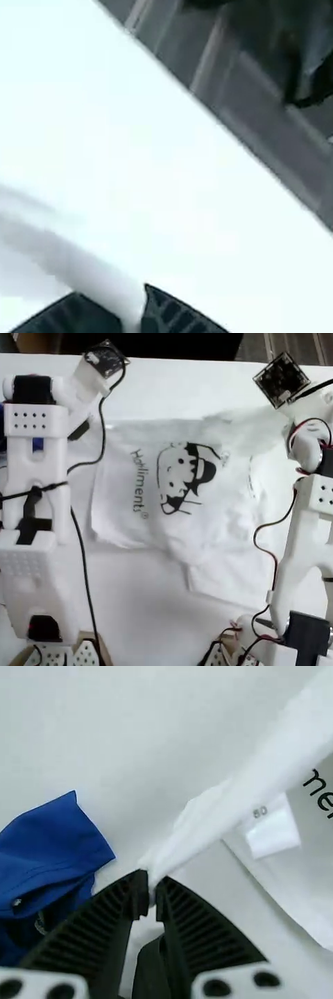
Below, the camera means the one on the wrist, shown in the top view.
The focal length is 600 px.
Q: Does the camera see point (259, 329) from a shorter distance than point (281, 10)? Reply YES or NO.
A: YES
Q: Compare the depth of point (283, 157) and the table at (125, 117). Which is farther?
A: point (283, 157)
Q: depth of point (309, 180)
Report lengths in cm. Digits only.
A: 192.4
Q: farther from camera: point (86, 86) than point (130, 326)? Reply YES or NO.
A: YES
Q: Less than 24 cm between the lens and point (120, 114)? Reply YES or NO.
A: NO
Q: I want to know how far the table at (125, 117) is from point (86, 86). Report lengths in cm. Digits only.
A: 3.2
